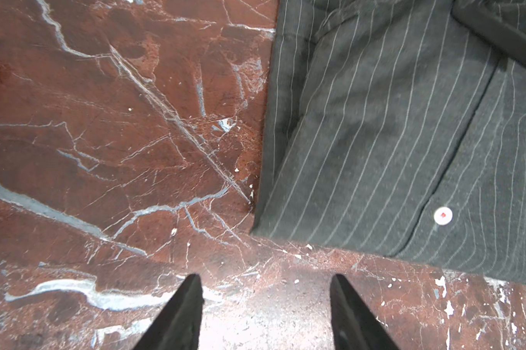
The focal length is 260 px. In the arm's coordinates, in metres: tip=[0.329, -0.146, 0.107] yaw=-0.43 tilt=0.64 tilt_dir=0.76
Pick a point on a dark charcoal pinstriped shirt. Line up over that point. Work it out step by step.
Dark charcoal pinstriped shirt: at (411, 125)
Where the gripper would land: (227, 234)
Offset right in the image ~ 0.101 m
Offset up in the image ~ 0.068 m
Image right, in the arm's axes = (cos(yaw), sin(yaw)) = (cos(-0.43), sin(-0.43)) = (0.909, -0.417)
Image up, in the arm's axes = (-sin(yaw), cos(yaw)) = (0.417, 0.909)
Move = offset right * image right + offset up * image up = 0.101 * (0.909, -0.417) + 0.068 * (0.417, 0.909) = (0.120, 0.020) m
Goal = tip + move = (0.329, -0.146) + (0.120, 0.020) = (0.449, -0.126) m
Distance to move = sqrt(0.120**2 + 0.020**2) = 0.122 m
Lined up before the move (within 0.02 m)? 0.122 >= 0.02, so no
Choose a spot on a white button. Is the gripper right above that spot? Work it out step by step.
White button: at (442, 216)
Where the gripper would land: (227, 234)
Offset right in the image ~ 0.131 m
Offset up in the image ~ 0.015 m
Image right, in the arm's axes = (cos(yaw), sin(yaw)) = (cos(-0.43), sin(-0.43)) = (0.909, -0.417)
Image up, in the arm's axes = (-sin(yaw), cos(yaw)) = (0.417, 0.909)
Move = offset right * image right + offset up * image up = 0.131 * (0.909, -0.417) + 0.015 * (0.417, 0.909) = (0.125, -0.041) m
Goal = tip + move = (0.329, -0.146) + (0.125, -0.041) = (0.454, -0.187) m
Distance to move = sqrt(0.125**2 + (-0.041)**2) = 0.132 m
Lined up (within 0.02 m)? 0.132 >= 0.02, so no
